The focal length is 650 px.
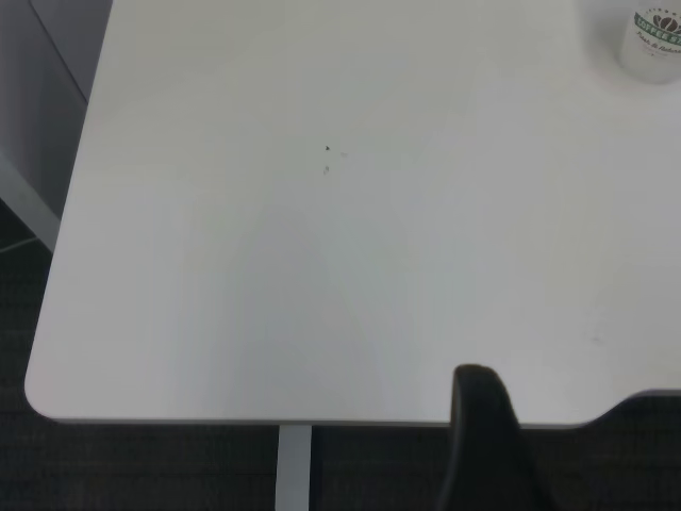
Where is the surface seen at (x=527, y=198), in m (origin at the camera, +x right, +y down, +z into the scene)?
(0.149, -0.054, 0.545)

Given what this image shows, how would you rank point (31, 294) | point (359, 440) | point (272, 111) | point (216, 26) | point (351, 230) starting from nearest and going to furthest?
point (351, 230), point (272, 111), point (216, 26), point (359, 440), point (31, 294)

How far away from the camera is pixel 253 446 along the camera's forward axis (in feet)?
4.509

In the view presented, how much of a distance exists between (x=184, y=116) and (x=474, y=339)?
12.90 inches

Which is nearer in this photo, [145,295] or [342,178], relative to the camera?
[145,295]

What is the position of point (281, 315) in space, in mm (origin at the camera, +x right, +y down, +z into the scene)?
(-52, 41, 510)

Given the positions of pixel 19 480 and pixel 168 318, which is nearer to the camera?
pixel 168 318

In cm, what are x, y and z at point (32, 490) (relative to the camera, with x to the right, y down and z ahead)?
(-65.2, 47.0, 136.1)

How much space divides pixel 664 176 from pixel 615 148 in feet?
0.149

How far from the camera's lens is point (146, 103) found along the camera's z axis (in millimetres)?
607

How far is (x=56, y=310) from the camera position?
52.1 centimetres

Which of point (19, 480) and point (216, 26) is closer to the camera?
point (216, 26)

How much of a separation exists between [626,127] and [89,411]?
0.496 m

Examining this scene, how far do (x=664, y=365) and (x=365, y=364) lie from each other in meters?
0.218

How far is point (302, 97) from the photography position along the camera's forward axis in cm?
60.2

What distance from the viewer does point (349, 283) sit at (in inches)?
20.44

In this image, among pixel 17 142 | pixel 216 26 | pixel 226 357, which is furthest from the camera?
pixel 17 142

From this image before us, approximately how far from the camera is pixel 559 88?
592 mm

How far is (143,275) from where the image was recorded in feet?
1.741

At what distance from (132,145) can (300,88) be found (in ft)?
0.525

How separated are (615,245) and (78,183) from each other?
0.453 metres

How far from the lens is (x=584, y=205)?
53.9 cm

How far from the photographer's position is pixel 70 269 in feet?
1.757
